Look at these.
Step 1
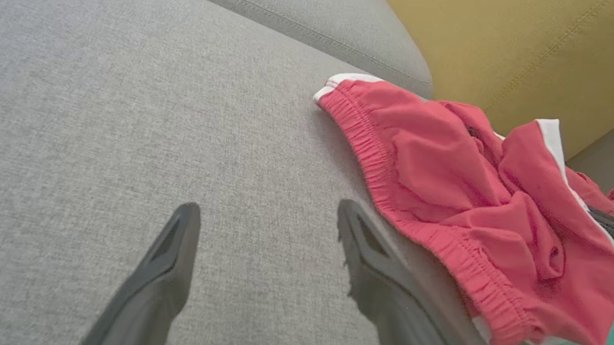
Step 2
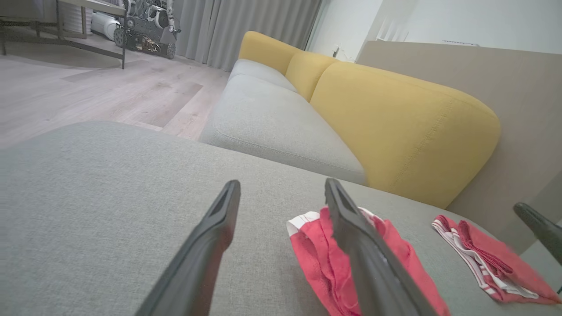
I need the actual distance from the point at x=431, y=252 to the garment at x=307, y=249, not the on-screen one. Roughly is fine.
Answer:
~11 inches
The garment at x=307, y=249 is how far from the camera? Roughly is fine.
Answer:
~8 inches
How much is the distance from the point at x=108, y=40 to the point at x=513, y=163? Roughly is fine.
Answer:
~148 inches
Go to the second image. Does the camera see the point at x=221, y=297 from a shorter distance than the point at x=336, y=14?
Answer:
yes
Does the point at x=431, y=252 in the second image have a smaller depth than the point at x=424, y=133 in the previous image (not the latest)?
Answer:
no
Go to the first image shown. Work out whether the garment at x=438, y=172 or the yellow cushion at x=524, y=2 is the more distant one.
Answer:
the yellow cushion
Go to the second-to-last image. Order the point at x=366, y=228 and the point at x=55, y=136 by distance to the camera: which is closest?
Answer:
the point at x=366, y=228
